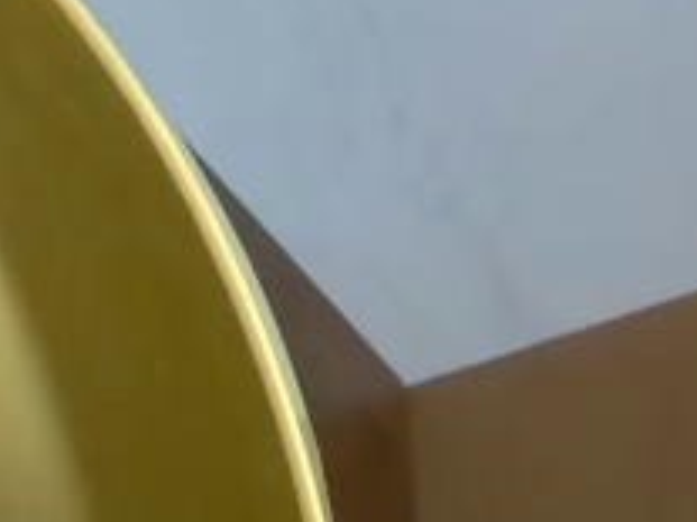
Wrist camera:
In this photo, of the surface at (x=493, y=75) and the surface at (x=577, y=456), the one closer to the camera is the surface at (x=493, y=75).
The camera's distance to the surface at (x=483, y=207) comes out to eight hundred seven millimetres.
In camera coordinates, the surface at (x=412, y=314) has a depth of eight hundred ninety-nine millimetres.
